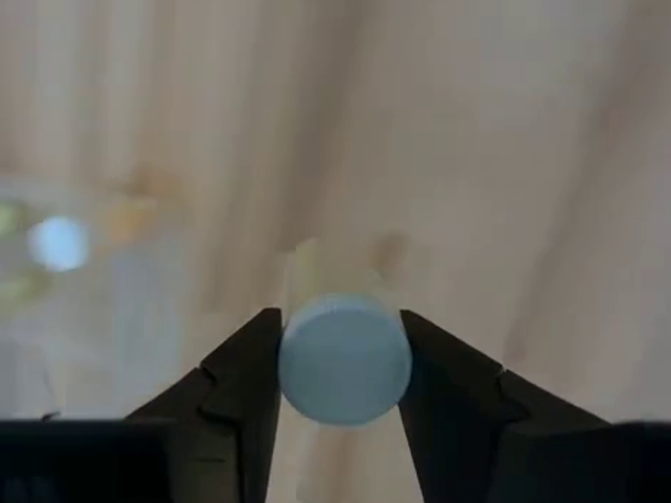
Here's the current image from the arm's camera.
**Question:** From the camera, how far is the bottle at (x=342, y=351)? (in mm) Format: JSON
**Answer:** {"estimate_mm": 85}

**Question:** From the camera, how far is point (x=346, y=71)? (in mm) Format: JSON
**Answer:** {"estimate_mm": 228}

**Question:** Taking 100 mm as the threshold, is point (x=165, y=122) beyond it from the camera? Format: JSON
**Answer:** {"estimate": true}

